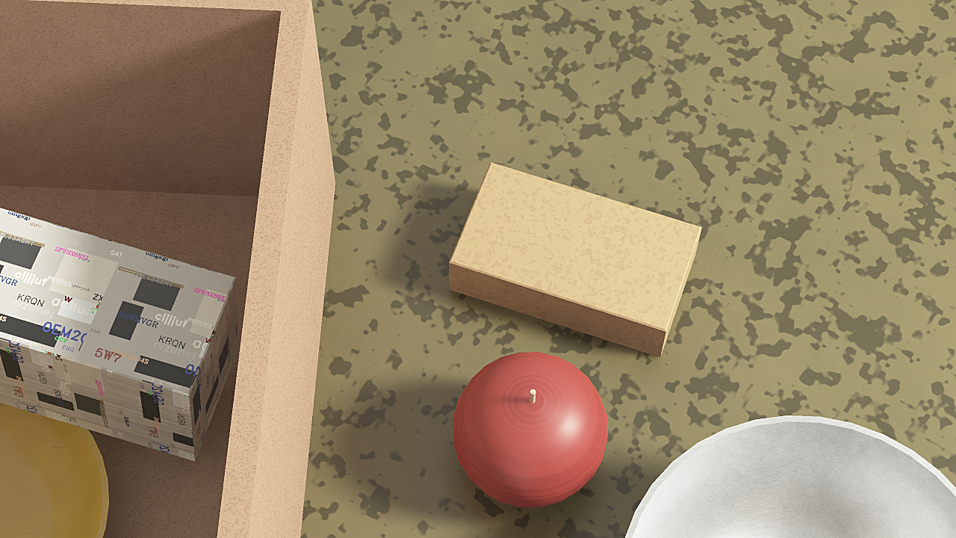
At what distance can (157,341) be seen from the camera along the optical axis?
796mm

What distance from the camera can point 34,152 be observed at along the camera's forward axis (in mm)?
917

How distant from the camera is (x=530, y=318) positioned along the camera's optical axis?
0.92m

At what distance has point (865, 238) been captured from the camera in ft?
3.08

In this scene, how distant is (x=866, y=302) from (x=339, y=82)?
0.31m

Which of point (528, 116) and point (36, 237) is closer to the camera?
point (36, 237)

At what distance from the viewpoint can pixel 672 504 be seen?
825 millimetres

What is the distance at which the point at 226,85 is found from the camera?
85.3 centimetres

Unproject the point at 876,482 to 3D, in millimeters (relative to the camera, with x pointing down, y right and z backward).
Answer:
(99, 185, -834)

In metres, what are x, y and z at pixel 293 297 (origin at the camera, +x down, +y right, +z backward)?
(0.012, -0.081, -0.790)

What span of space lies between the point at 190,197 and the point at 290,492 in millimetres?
202

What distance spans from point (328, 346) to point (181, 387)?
0.441ft

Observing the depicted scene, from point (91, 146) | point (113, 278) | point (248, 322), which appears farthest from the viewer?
point (91, 146)

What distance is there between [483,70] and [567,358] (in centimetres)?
17.9

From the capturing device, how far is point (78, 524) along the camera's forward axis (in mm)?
848

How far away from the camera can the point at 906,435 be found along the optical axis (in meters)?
0.89
